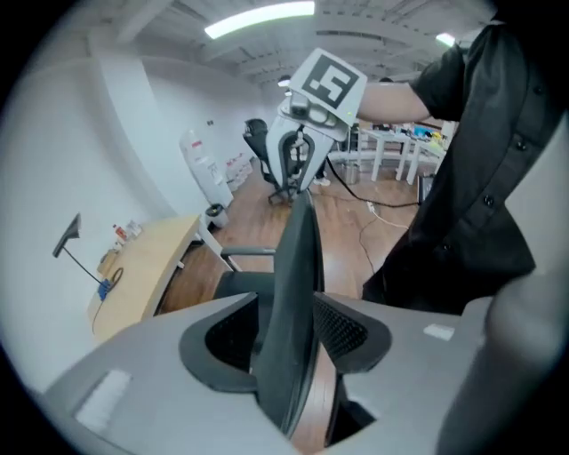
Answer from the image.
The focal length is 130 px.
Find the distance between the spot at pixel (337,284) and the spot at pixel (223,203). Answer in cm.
203.6 cm.
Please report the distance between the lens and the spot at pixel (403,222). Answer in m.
1.265 m.
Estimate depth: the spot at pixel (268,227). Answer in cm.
167.1 cm.
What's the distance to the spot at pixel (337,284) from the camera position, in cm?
102.3 cm.
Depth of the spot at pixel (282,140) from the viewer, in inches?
6.9 in.
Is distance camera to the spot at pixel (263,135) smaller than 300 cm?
Yes.
